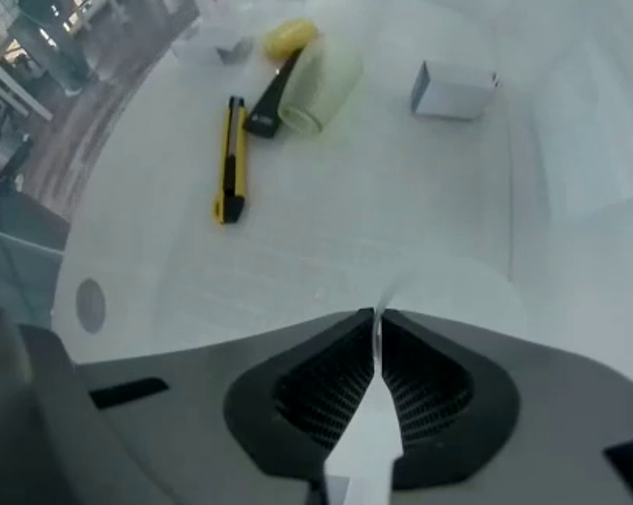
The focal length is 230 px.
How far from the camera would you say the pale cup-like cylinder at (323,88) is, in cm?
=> 23.1 centimetres
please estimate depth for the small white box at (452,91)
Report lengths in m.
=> 0.210 metres
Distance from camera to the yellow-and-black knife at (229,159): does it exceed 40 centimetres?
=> No
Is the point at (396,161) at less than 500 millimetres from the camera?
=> Yes
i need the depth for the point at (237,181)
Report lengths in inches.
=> 10.2 inches
